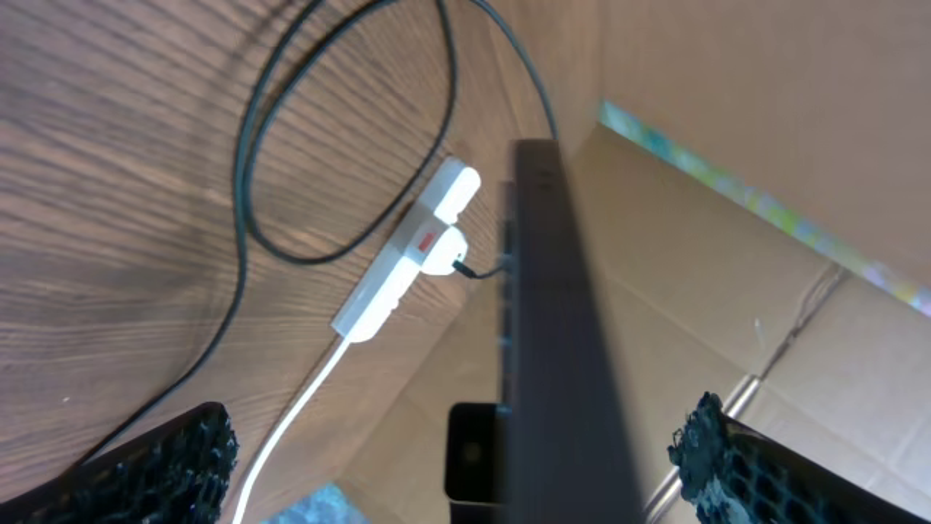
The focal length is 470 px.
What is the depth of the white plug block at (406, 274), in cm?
46.8
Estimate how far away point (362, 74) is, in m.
0.294
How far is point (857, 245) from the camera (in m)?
0.633
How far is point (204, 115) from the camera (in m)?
0.224
